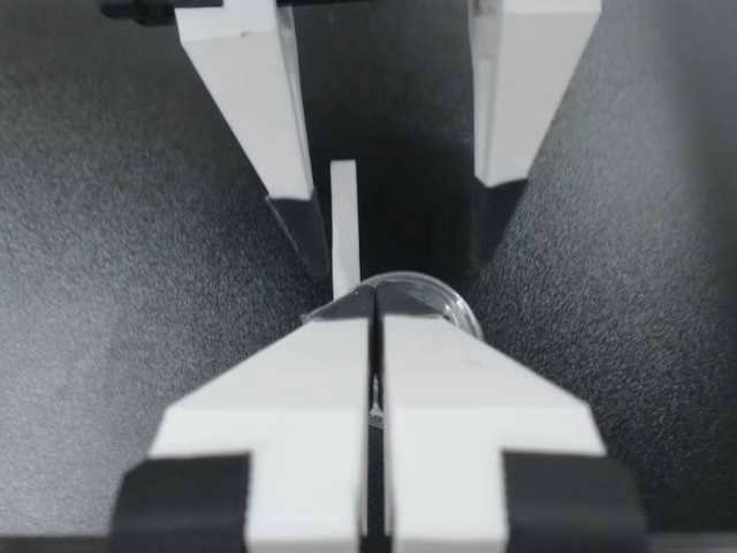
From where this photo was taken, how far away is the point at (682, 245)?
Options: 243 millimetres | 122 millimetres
243 millimetres

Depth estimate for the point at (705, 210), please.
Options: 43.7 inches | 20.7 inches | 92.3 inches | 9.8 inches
9.8 inches

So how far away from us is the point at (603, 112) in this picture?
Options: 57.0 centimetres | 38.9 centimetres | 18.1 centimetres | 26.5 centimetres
26.5 centimetres

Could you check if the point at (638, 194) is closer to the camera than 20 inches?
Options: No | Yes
Yes

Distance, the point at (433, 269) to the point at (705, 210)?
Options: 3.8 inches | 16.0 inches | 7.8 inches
3.8 inches

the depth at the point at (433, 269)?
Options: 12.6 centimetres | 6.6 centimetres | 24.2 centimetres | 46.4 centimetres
24.2 centimetres

